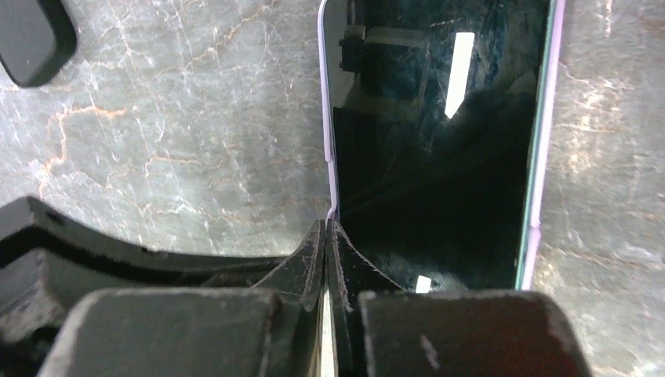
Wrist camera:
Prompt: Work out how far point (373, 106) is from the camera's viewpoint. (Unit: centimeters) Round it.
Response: The camera is 13 centimeters from point (373, 106).

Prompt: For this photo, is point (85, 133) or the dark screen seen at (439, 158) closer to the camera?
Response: The dark screen seen at (439, 158) is the nearer one.

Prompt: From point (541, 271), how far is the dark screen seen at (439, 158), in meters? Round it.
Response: Approximately 0.06 meters.

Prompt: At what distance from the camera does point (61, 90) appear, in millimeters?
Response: Looks like 231 millimeters.

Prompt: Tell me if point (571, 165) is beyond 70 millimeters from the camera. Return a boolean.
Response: True

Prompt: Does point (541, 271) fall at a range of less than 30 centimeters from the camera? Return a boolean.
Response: True

